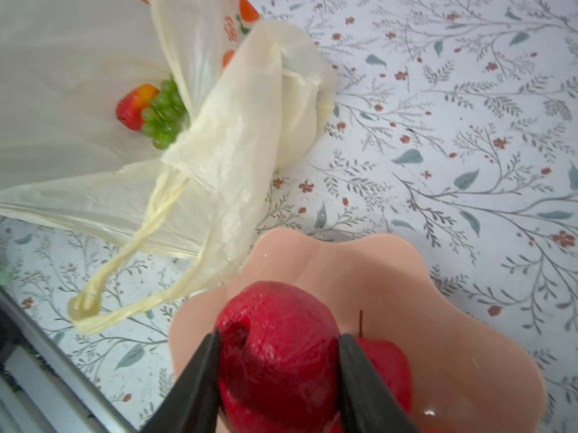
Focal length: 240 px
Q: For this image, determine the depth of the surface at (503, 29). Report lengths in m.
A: About 0.343 metres.
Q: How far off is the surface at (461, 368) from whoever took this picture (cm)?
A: About 17.9 centimetres.
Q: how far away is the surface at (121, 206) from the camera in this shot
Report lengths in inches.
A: About 9.8 inches.
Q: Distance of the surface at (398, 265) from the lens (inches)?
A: About 7.6 inches.
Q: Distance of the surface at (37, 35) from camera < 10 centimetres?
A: No.
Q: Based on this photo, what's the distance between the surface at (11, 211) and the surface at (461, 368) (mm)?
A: About 375 millimetres.
